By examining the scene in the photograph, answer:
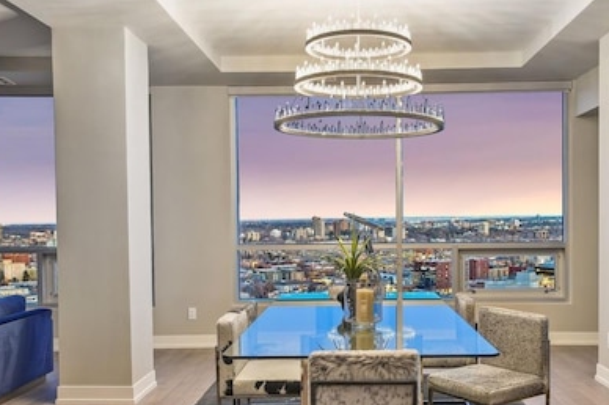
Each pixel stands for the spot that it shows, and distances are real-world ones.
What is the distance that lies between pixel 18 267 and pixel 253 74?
3285mm

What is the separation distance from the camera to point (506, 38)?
208 inches

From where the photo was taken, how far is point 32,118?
687 centimetres

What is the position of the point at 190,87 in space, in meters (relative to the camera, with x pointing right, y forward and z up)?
(-1.16, 6.61, 1.18)

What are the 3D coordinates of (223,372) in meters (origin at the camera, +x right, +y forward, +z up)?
(-0.44, 3.36, -0.93)

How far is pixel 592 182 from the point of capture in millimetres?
6257

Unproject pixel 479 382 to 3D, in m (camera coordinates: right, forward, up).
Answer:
(0.91, 3.10, -0.94)

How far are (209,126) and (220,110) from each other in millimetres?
199

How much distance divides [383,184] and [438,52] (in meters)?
1.52

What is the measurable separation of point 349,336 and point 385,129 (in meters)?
1.92

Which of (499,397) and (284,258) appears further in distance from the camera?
(284,258)

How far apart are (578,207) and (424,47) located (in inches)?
93.9

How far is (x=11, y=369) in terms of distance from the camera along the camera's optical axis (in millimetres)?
4644

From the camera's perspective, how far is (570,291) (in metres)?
6.23

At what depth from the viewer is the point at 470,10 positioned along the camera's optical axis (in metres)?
4.56

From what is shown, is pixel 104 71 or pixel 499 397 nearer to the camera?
pixel 499 397

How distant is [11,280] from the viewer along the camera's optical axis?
683 centimetres

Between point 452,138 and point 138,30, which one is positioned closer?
point 138,30

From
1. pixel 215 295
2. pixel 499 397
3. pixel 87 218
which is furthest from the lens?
pixel 215 295

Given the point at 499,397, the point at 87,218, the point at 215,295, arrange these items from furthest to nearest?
1. the point at 215,295
2. the point at 87,218
3. the point at 499,397

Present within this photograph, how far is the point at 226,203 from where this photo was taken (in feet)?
21.6

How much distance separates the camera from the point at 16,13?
4777 millimetres

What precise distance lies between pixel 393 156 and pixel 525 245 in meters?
1.72
